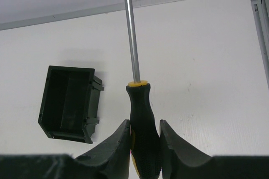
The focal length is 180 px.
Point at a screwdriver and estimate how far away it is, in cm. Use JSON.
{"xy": [142, 120], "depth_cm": 12.9}
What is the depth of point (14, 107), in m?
0.520
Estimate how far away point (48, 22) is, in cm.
54.8
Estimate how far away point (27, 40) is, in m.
0.547
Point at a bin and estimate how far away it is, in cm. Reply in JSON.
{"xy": [67, 104], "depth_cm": 49.7}
